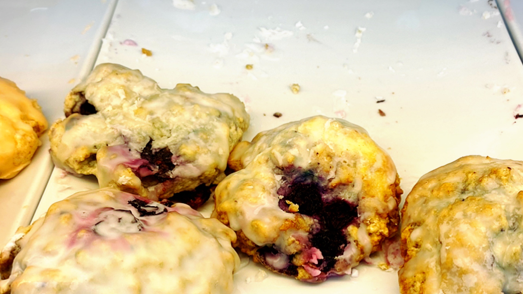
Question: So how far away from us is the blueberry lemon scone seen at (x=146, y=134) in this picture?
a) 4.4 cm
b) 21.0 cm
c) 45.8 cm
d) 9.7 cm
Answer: c

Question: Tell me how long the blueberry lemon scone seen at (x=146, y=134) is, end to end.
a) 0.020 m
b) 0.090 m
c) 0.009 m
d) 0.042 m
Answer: b

